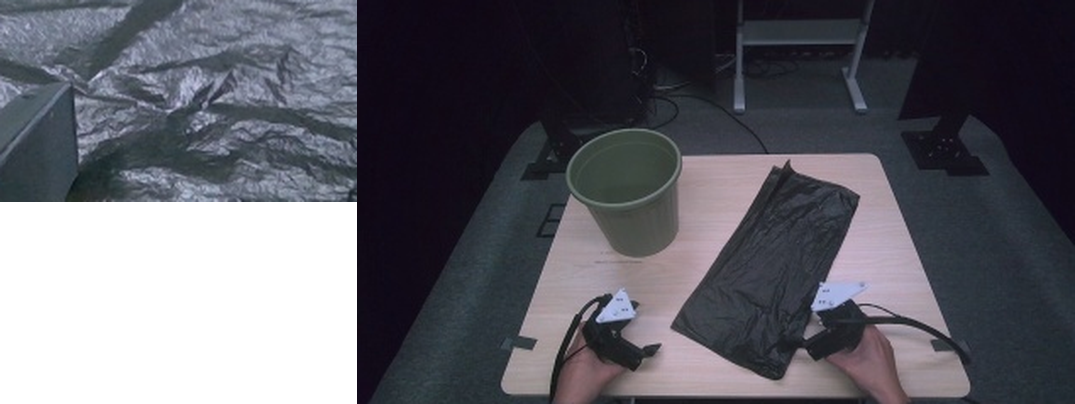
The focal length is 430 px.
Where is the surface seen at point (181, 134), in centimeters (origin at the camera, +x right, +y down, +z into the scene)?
(0.1, 0.9, 11.3)

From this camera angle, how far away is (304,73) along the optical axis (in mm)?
119

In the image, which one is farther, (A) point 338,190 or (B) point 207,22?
(B) point 207,22

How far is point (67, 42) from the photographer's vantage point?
12.7 centimetres

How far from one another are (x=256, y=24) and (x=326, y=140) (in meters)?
0.040

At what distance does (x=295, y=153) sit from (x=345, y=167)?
0.013 m

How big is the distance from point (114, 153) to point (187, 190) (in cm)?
2.1

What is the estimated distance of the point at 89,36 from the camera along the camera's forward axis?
127 mm

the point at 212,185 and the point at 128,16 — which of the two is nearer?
the point at 212,185

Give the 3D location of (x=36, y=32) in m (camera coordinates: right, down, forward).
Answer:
(-0.042, -0.021, 0.128)

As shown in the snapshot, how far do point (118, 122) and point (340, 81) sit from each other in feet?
0.204

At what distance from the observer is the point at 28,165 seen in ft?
0.239

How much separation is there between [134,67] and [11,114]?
0.049 m

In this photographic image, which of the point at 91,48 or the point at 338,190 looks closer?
the point at 338,190

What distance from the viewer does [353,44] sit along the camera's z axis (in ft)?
0.400

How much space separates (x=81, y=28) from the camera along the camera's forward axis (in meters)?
0.129

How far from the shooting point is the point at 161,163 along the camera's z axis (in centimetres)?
11.0

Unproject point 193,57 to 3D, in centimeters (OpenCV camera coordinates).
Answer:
(0.4, -1.3, 12.2)

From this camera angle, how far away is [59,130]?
0.085m

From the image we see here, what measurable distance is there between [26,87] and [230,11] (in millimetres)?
62

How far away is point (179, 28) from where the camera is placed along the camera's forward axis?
0.127 m
